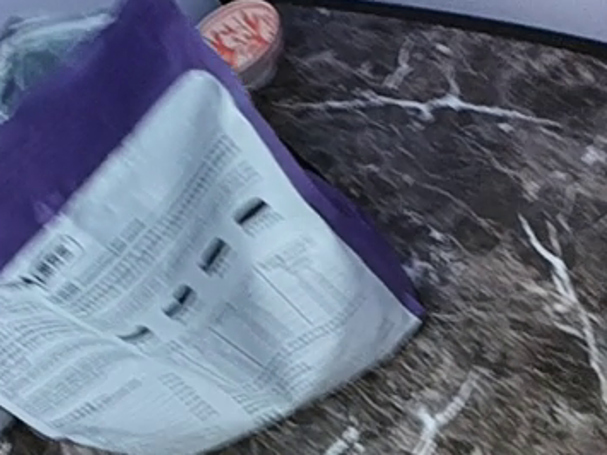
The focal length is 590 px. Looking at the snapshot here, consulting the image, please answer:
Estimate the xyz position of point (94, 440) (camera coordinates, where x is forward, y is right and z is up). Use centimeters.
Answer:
(35.0, -13.3, -14.1)

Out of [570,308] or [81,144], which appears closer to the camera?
[81,144]

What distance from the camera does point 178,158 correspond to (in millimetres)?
242

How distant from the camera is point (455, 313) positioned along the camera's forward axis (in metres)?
0.418

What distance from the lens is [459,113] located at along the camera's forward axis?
49.7 centimetres

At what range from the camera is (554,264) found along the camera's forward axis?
15.80 inches

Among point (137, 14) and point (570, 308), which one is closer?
point (137, 14)

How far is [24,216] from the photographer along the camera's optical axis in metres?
0.213

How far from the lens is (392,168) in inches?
19.73

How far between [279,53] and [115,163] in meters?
0.403

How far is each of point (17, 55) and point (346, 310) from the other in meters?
0.212

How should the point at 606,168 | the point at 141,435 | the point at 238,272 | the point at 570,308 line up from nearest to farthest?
the point at 238,272 < the point at 141,435 < the point at 570,308 < the point at 606,168

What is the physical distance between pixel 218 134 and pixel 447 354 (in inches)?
9.71

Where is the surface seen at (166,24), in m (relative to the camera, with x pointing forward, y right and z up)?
(0.219, -0.053, 0.081)

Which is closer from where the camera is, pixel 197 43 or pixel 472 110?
pixel 197 43

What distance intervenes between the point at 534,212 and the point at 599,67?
150 millimetres

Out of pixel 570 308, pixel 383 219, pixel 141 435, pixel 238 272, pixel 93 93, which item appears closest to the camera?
pixel 93 93

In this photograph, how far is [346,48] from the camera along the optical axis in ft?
1.944

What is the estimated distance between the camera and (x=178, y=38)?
0.739 feet

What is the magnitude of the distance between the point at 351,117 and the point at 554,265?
0.240m

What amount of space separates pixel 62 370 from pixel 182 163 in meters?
0.136

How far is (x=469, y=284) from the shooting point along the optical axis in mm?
424

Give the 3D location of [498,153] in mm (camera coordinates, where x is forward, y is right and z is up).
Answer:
(462, 160, 59)
